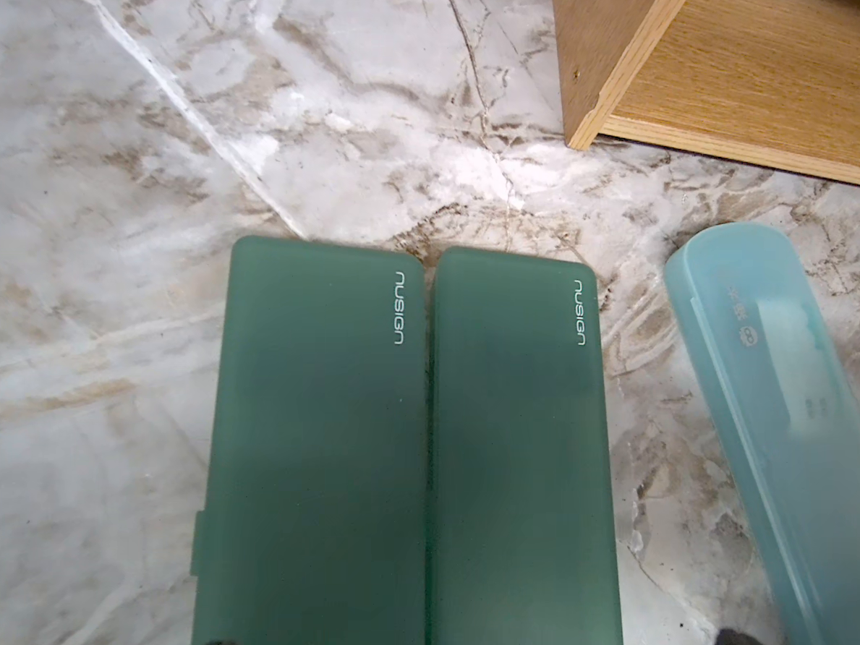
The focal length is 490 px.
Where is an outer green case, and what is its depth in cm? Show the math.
Position in the image: (310, 524)
Edge pixels: (198, 520), (425, 521)
Apparent size = sqrt((425 - 198)^2 + (521 - 520)^2) = 227 px
True size ≈ 6.8 cm
Distance = focal length * true size / apparent size = 490 * 6.8 / 227 = 14.7 cm
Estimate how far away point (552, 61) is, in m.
0.259
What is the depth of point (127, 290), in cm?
17.9
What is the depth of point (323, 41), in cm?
22.3
